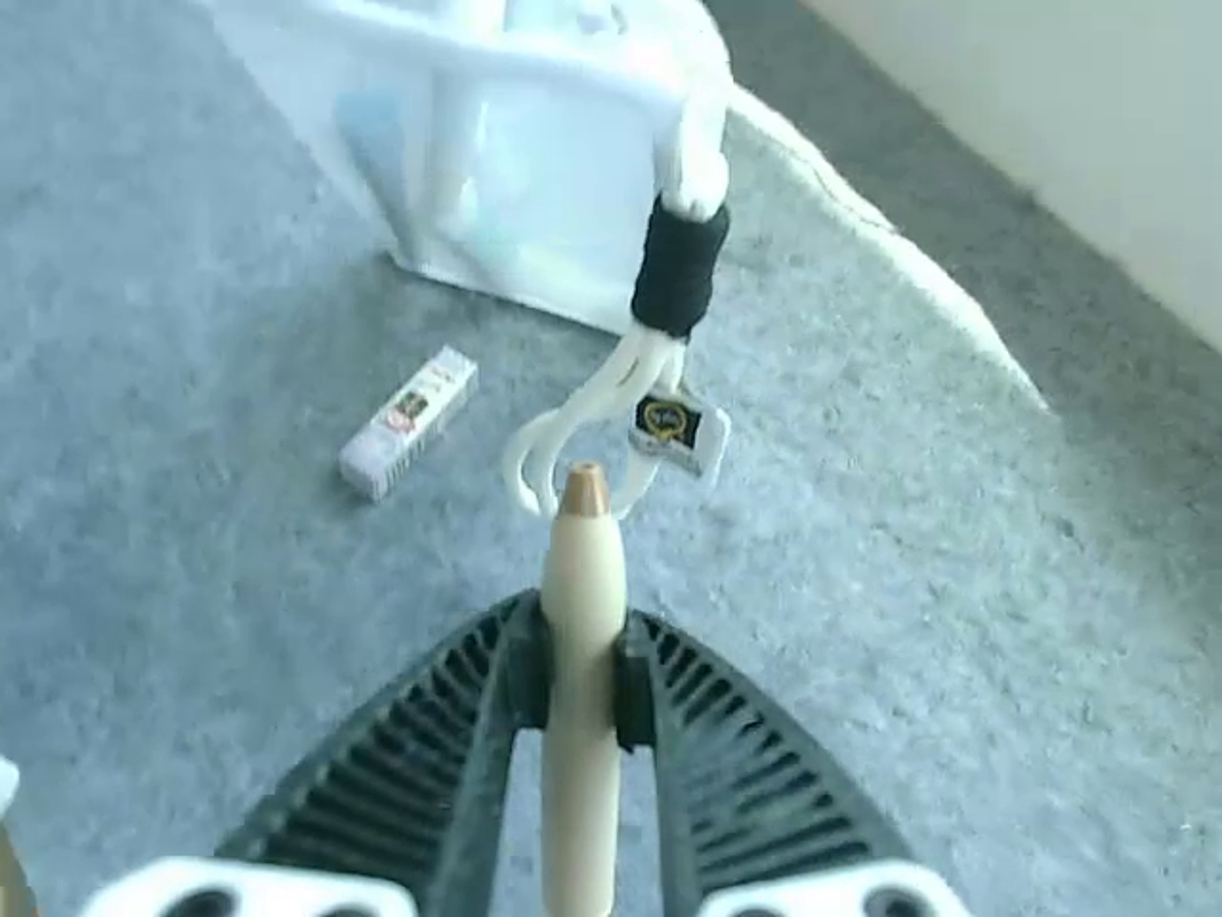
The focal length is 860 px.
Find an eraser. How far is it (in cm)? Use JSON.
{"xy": [405, 419], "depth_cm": 28.6}
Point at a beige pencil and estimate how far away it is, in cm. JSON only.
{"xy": [577, 648], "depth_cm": 12.1}
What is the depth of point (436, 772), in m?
0.091
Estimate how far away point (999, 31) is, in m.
0.447
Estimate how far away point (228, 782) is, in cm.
23.3
